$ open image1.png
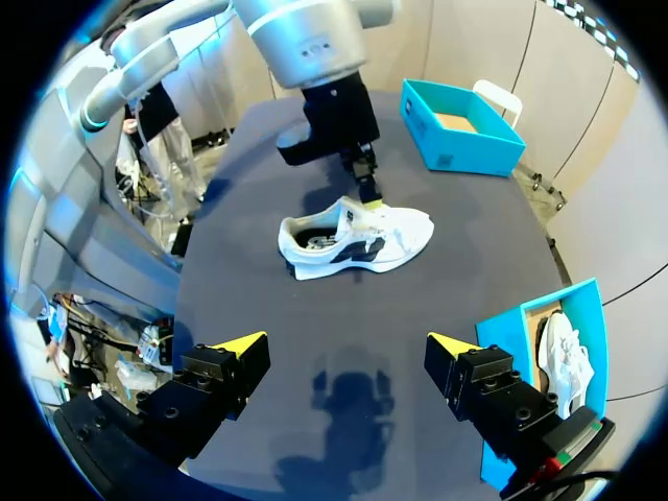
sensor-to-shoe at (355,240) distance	347 mm
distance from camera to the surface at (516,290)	387 mm
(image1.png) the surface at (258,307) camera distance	391 mm
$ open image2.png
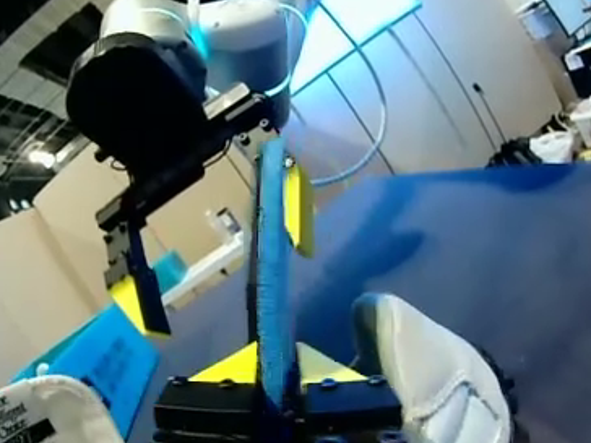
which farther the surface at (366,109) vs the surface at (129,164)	the surface at (366,109)
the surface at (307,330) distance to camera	389 mm
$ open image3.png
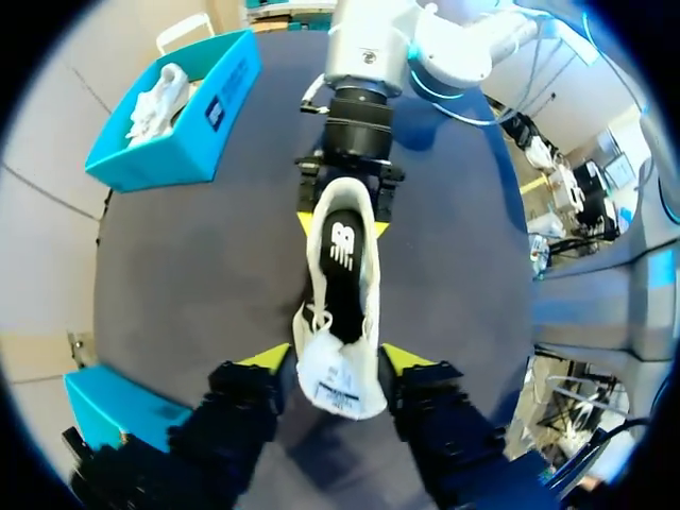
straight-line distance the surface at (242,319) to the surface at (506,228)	503 mm
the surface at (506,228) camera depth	355 mm
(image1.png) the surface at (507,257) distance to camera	423 mm
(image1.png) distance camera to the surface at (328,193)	505 mm
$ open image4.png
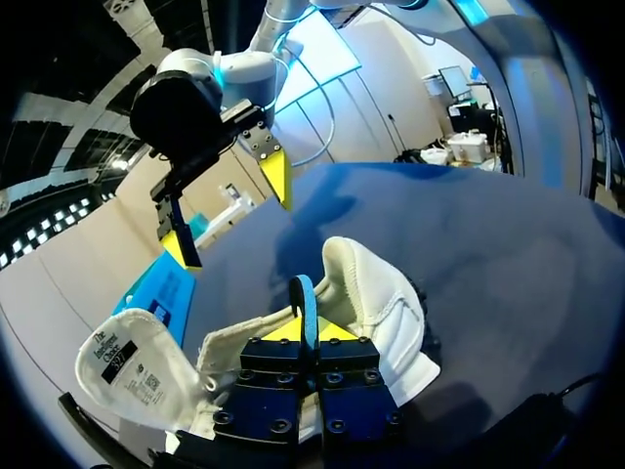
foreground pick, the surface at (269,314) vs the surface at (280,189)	the surface at (280,189)
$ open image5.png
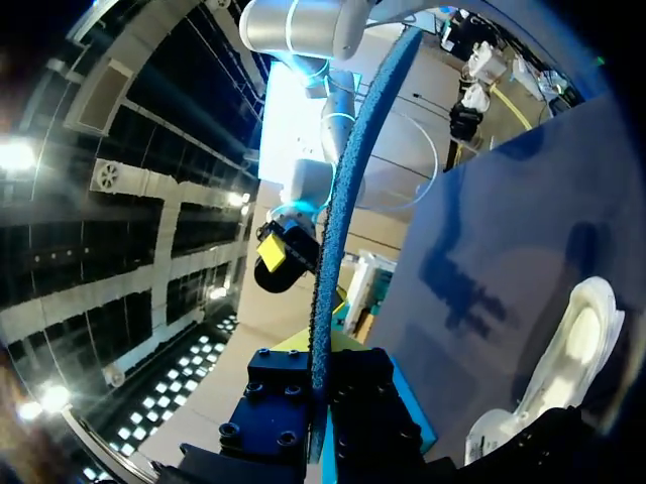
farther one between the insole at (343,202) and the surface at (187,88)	the surface at (187,88)
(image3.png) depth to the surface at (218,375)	78 mm
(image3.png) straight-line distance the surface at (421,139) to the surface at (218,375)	466 mm
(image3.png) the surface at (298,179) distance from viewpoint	345 mm
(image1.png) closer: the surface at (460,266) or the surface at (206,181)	the surface at (460,266)
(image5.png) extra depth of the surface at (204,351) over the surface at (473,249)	4297 mm
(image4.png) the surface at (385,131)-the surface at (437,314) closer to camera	the surface at (437,314)
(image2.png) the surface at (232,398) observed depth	75 mm
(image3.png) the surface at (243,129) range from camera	359 mm
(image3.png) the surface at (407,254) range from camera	333 mm
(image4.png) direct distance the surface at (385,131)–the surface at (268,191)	1481 mm
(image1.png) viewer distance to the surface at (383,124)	641 mm
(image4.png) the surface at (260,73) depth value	235 mm
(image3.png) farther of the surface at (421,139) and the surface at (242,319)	the surface at (421,139)
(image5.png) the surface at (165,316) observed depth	4180 mm
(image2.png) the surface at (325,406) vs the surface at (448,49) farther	the surface at (448,49)
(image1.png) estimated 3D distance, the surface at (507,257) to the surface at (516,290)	84 mm
